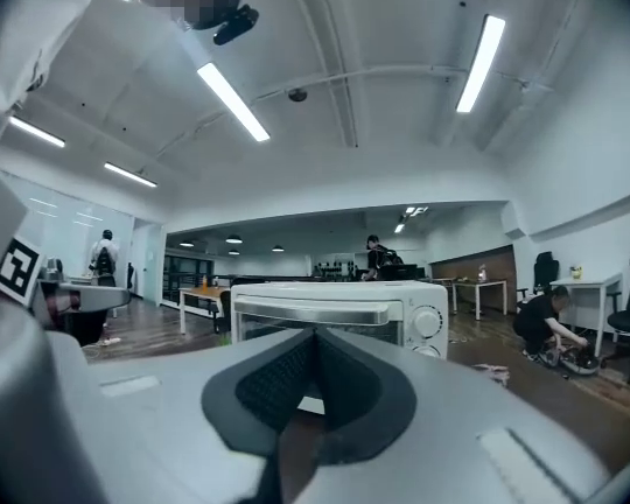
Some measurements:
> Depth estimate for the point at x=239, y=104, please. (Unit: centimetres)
146.0
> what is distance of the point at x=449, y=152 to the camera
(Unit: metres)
2.296
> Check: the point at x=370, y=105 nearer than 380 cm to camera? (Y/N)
Y
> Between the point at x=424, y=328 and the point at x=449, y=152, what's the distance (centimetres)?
347.5
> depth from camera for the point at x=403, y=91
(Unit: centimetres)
168.8
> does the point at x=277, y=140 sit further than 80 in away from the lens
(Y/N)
Y
